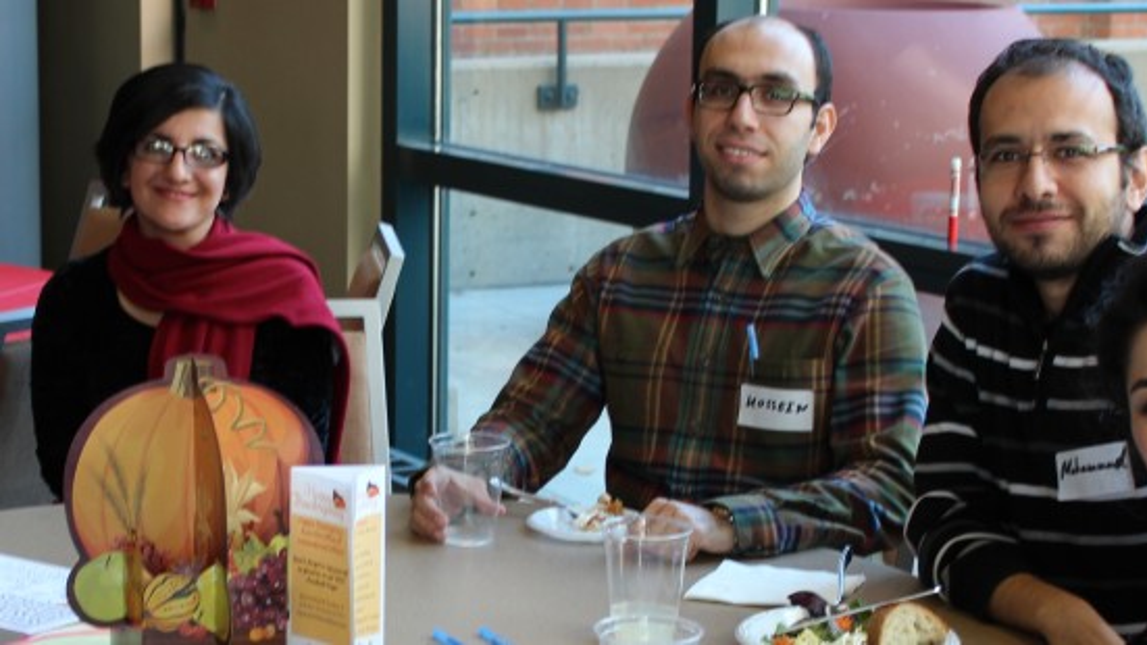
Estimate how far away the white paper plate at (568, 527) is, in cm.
252.5
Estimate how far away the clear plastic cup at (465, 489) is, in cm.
248.4
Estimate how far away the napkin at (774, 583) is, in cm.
232.2
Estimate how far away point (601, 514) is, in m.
2.525
